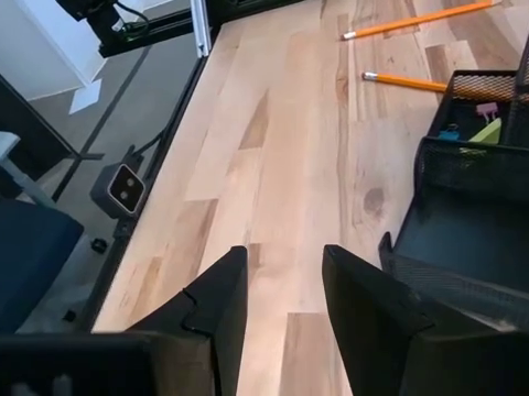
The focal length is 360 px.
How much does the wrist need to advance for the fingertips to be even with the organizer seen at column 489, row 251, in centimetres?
About 12.6 cm.
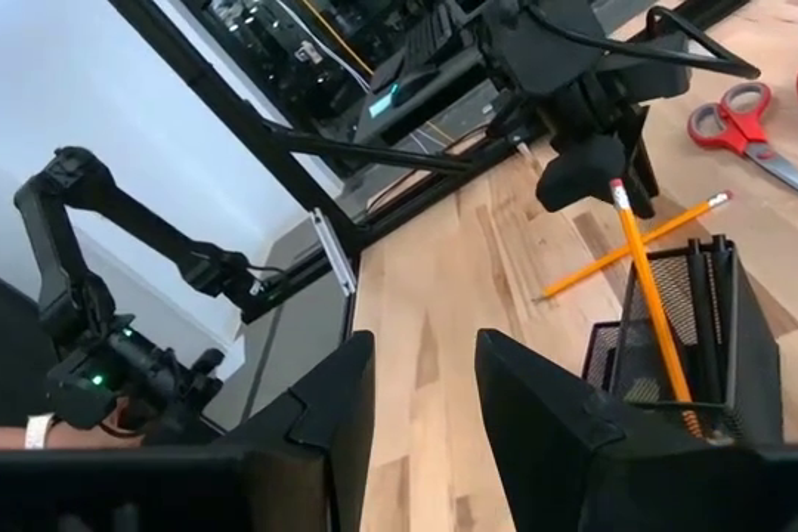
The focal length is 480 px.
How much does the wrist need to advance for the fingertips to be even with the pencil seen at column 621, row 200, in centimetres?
About 19.1 cm.
